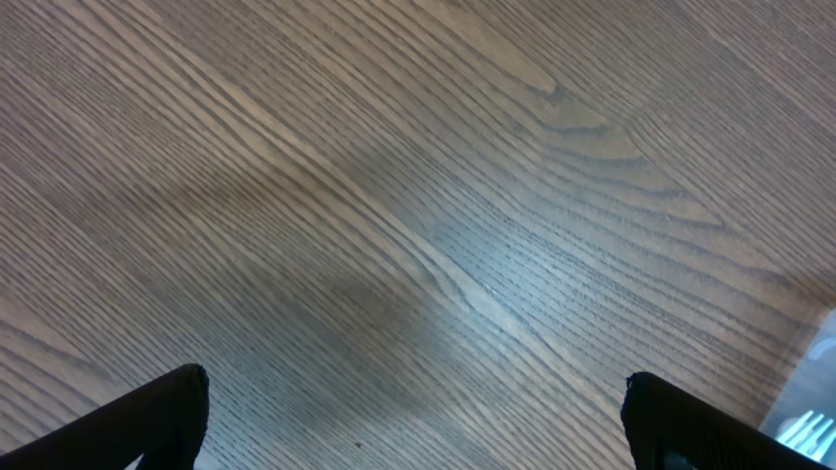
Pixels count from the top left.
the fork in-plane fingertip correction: 22.9cm to the right / 14.6cm down.
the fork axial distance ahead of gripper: 10.2cm.
